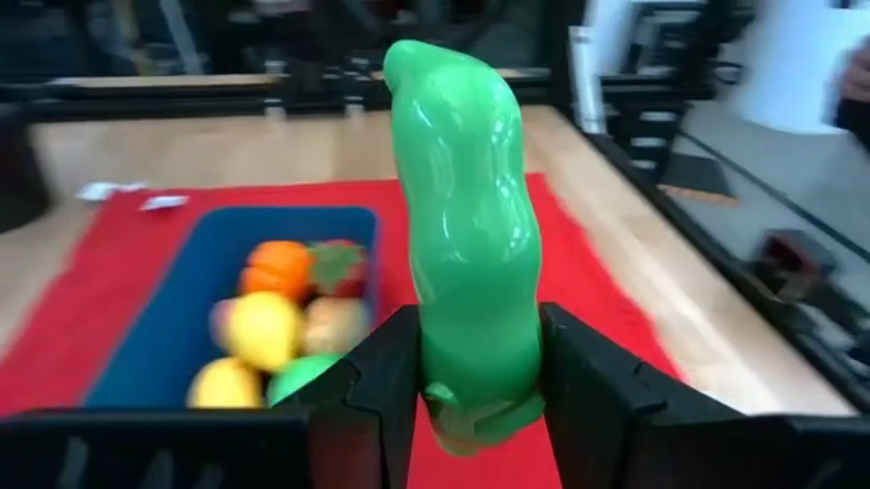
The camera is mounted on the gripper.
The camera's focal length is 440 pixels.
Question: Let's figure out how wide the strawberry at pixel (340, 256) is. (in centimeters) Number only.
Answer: 3.4

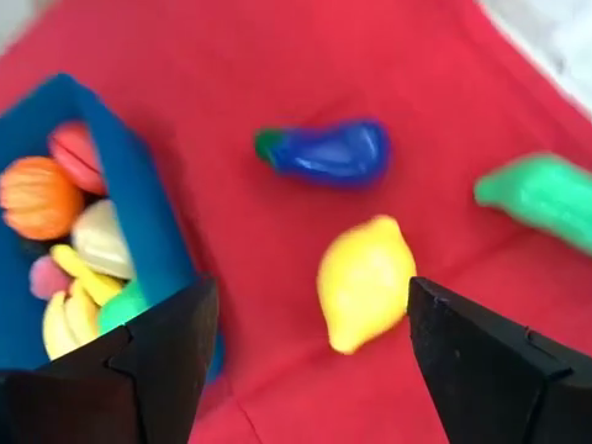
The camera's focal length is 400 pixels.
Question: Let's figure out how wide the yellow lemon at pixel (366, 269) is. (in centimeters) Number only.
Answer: 4.3

